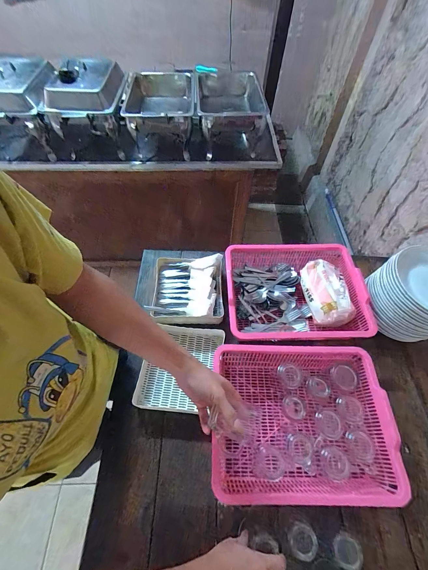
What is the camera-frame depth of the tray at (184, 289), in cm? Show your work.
Edge pixels: (145, 308), (223, 308)
Physical span across the view ≈ 24.2 cm
Span in the image = 223 − 145 = 78 px
Focal length ≈ 260 px
Distance = focal length × physical span ÷ span in the image = 260 × 24.2 ÷ 78 = 80.7 cm
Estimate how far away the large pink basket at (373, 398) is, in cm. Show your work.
Edge pixels: (212, 435), (400, 435)
Physical span across the view ≈ 44.6 cm
Span in the image = 400 − 212 = 188 px
Distance = focal length × physical span ÷ span in the image = 260 × 44.6 ÷ 188 = 61.7 cm
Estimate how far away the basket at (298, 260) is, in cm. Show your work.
Edge pixels: (227, 294), (368, 292)
Physical span across the view ≈ 42.2 cm
Span in the image = √((368 − 227)² + (294 − 292)²) = 141 px
Distance = focal length × physical span ÷ span in the image = 260 × 42.2 ÷ 141 = 77.8 cm
